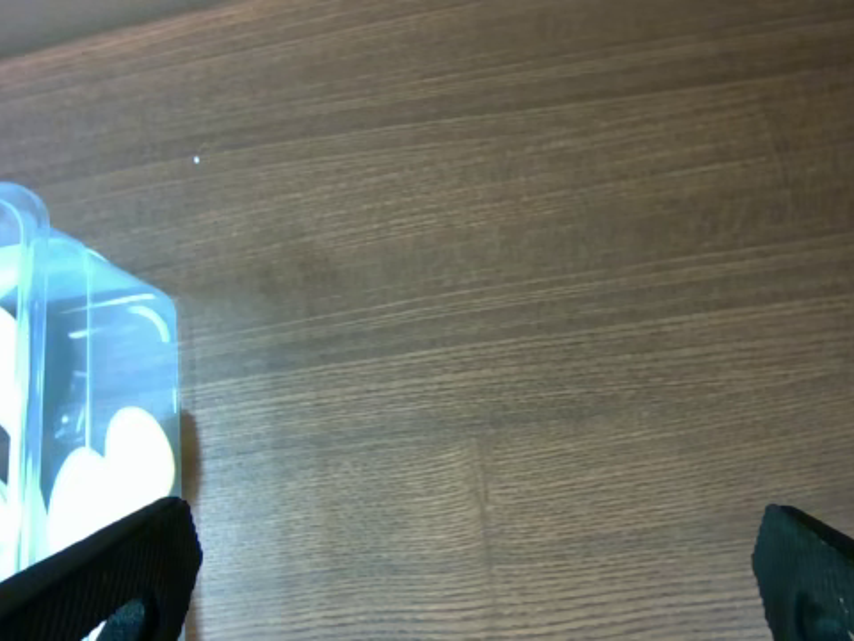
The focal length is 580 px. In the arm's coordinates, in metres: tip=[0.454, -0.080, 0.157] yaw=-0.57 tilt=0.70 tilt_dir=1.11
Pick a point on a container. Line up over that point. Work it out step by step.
Container: at (24, 428)
Where the gripper would land: (511, 496)
Gap right in the image: about -0.157 m
Gap up in the image: about 0.023 m
Image right, in the arm's axes = (cos(yaw), sin(yaw)) = (cos(-0.57), sin(-0.57)) = (0.842, -0.540)
Image up, in the arm's axes = (-sin(yaw), cos(yaw)) = (0.540, 0.842)
Move = gap right * image right + gap up * image up = -0.157 * (0.842, -0.540) + 0.023 * (0.540, 0.842) = (-0.120, 0.104) m
New position = tip + move = (0.454, -0.080) + (-0.120, 0.104) = (0.334, 0.024) m
Distance to move = sqrt((-0.120)^2 + 0.104^2) = 0.159 m
Lined up to begin with (within 0.02 m)? 0.159 >= 0.02, so no
